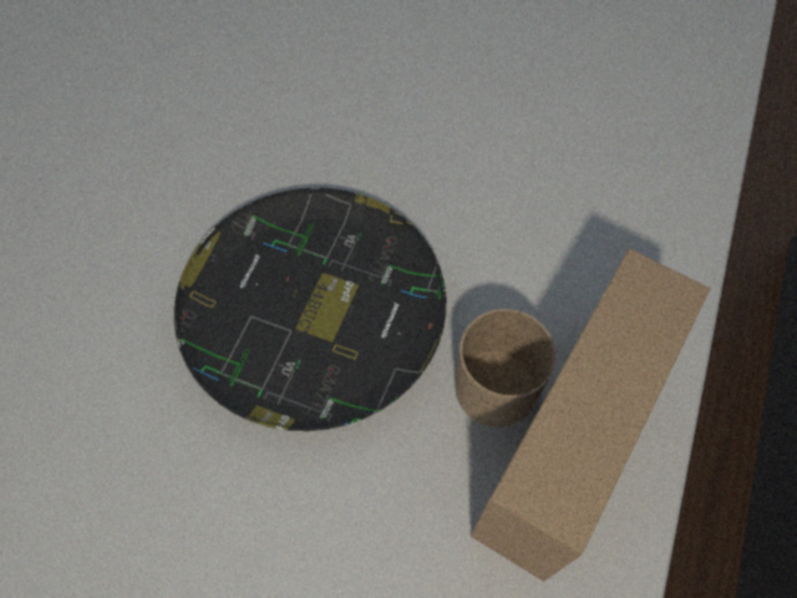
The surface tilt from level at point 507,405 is 89°.
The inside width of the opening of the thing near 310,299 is 21.1 centimeters.
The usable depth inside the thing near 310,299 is 1.4 centimeters.
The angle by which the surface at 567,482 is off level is 0°.
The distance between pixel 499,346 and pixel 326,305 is 14.2 centimeters.
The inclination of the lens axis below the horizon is 63°.
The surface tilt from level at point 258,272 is 0°.
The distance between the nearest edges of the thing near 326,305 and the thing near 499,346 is 2.0 centimeters.
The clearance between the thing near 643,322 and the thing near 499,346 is 0.4 centimeters.
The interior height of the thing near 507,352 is 6.8 centimeters.
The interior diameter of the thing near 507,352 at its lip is 6.3 centimeters.
